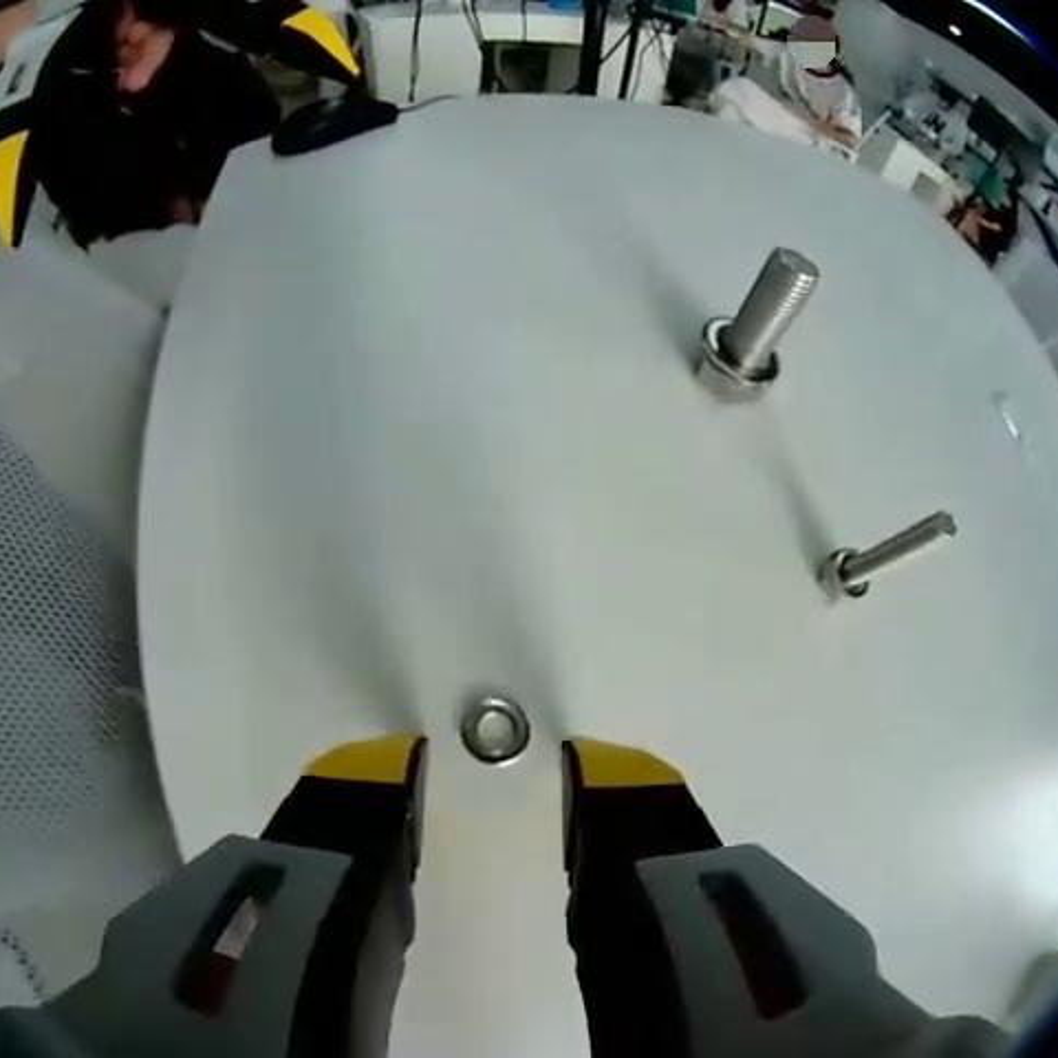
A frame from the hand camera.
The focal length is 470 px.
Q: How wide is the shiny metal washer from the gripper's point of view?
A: 2.0 centimetres
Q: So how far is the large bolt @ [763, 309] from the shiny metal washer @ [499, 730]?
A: 16.1 centimetres
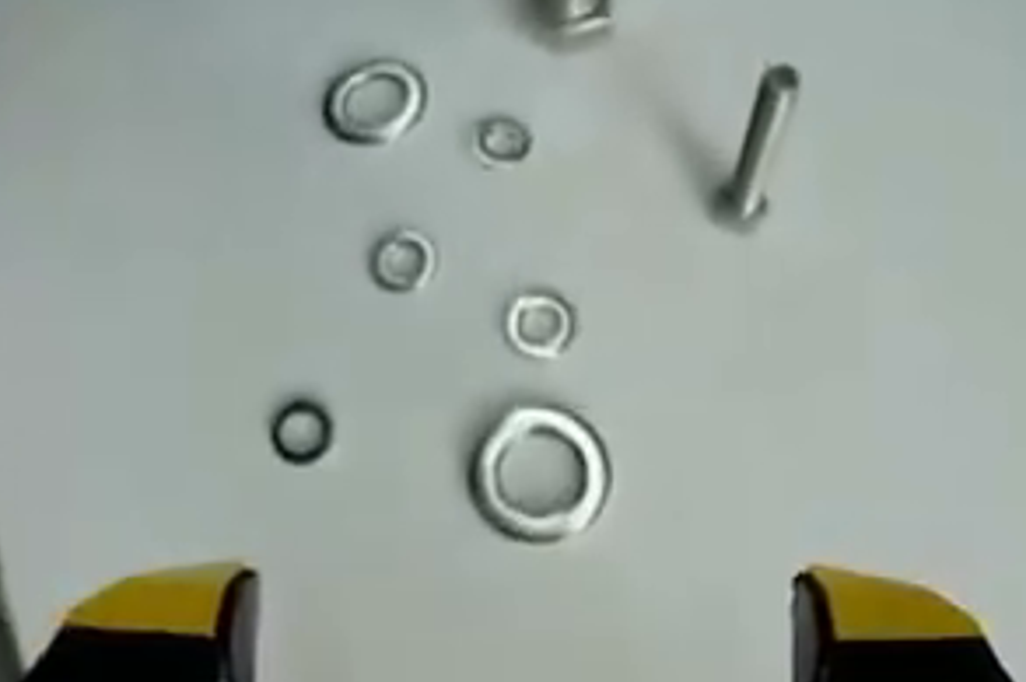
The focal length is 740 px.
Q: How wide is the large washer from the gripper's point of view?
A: 3.5 centimetres
